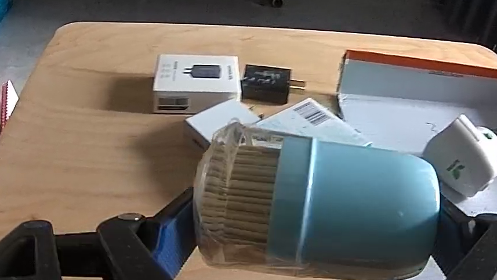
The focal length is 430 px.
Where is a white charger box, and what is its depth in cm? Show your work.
Pixel: (189, 83)
Opposite edges: (153, 84), (239, 84)
Apparent size = 239 − 153 = 86 px
Actual size ≈ 7.1 cm
Depth = focal length × actual size ÷ apparent size = 430 × 7.1 ÷ 86 = 35.5 cm
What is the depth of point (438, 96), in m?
0.41
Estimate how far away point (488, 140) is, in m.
0.32
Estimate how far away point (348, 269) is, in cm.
10.9
